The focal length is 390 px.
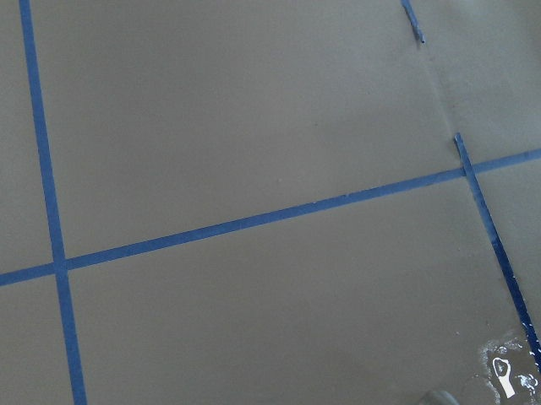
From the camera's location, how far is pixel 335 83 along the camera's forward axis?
411 millimetres

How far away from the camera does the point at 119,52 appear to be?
39.4 centimetres

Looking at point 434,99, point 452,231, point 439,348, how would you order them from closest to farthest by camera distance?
point 439,348 → point 452,231 → point 434,99

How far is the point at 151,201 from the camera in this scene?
1.193ft

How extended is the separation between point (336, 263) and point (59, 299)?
246 mm

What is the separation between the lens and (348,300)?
1.185 ft

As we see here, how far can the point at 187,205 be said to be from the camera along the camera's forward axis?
0.37 metres

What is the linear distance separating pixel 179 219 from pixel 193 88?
0.14m

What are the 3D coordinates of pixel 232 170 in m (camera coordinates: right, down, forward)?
(-0.037, -0.034, 0.378)

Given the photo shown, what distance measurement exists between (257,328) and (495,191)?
0.911 feet

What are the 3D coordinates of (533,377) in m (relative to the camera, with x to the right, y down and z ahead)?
(0.244, 0.161, 0.362)

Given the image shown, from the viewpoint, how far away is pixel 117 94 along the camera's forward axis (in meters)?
0.38

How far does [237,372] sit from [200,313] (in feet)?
0.19

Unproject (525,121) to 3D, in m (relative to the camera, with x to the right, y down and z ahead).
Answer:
(0.276, -0.090, 0.425)

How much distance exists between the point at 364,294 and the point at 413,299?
0.155ft

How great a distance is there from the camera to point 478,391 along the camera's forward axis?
354mm

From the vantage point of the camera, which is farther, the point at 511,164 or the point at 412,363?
the point at 511,164

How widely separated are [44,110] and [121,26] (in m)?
0.12

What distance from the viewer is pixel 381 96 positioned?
414mm

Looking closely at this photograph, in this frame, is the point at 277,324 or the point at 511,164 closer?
the point at 277,324

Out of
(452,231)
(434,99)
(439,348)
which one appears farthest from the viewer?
(434,99)

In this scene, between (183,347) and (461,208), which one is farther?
(461,208)

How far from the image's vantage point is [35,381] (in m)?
0.32
